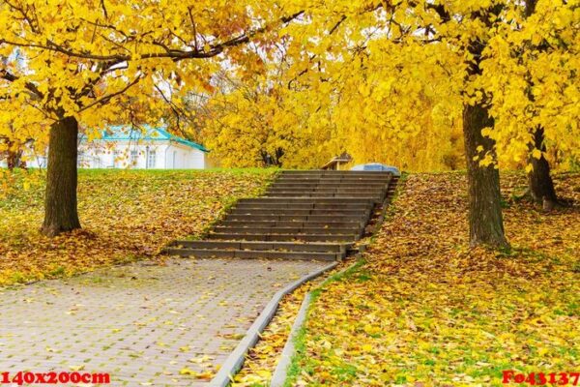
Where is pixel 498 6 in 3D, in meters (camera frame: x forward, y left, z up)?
(10.96, -4.06, 3.64)

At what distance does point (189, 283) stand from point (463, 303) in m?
4.65

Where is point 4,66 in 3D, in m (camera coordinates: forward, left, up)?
(12.68, 6.44, 2.86)

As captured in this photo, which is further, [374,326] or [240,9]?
[240,9]

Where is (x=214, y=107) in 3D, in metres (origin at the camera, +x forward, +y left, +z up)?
(19.27, 2.60, 2.93)

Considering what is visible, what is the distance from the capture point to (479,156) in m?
11.5

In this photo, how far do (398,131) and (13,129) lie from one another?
805 centimetres

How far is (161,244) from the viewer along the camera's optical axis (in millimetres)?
14820

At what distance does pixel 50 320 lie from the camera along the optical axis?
6.66 meters

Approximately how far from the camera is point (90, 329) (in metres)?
6.23

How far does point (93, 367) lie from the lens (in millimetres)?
4816

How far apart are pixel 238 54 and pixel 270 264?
5.14m

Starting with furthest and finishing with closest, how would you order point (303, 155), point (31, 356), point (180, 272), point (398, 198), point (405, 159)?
point (303, 155) → point (405, 159) → point (398, 198) → point (180, 272) → point (31, 356)

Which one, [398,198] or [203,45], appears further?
[398,198]

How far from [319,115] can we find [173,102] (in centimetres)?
533

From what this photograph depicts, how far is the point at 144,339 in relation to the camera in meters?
5.86

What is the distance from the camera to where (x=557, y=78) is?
788 centimetres

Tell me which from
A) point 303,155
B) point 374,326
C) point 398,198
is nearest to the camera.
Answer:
point 374,326

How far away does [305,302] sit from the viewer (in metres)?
7.77

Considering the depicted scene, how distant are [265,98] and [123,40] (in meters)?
4.56

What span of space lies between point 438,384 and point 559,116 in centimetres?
440

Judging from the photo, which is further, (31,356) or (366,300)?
(366,300)

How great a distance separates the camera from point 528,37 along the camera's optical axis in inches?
299
